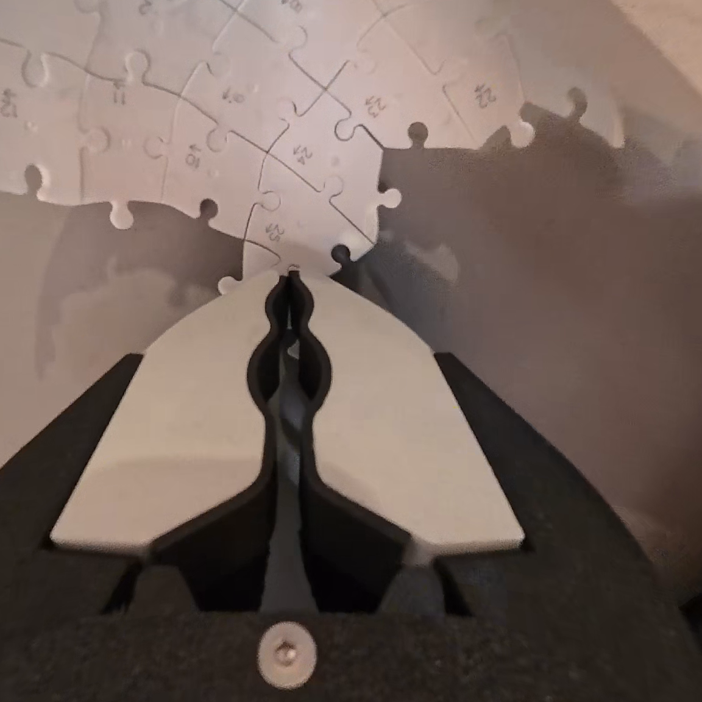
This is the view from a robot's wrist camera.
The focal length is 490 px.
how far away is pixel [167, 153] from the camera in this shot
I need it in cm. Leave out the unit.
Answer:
11.5
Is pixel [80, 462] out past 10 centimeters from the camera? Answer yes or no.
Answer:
no
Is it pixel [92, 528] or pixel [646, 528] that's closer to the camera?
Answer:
pixel [92, 528]
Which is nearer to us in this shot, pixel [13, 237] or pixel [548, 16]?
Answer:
pixel [548, 16]
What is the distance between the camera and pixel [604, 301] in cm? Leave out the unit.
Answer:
16.8
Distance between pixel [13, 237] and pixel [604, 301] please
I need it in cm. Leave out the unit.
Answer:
18.2
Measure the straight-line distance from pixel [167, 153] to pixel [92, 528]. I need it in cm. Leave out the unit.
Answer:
9.0
